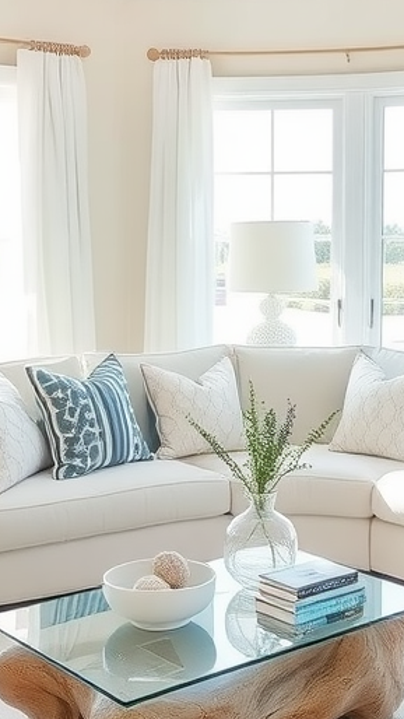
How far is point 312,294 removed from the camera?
6.09m

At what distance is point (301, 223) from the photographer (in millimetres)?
5429

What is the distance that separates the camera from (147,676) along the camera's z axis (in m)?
2.69

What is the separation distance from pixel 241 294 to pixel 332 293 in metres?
0.47

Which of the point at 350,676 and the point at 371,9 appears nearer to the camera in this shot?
the point at 350,676

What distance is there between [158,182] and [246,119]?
571 millimetres

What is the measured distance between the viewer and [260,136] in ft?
20.1

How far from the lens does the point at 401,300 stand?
5.91 meters

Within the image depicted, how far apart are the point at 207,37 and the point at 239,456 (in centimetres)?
235

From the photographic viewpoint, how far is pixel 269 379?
17.3 feet

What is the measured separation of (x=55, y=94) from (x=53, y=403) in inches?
78.5

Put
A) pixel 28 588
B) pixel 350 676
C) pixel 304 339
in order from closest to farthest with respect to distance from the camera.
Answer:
1. pixel 350 676
2. pixel 28 588
3. pixel 304 339

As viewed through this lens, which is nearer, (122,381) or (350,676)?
(350,676)

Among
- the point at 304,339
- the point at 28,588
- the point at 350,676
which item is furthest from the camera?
the point at 304,339

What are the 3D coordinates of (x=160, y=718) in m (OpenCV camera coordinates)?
(-0.10, 0.82, 2.67)

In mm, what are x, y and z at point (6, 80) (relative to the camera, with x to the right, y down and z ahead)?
(-938, -1339, 5788)

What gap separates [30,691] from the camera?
2970 mm

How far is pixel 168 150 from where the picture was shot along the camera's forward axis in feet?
19.9

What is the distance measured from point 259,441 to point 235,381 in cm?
200

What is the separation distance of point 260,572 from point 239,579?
65 millimetres

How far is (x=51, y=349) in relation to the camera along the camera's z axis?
233 inches

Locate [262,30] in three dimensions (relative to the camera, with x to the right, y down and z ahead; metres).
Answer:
(0.31, -1.67, 6.02)
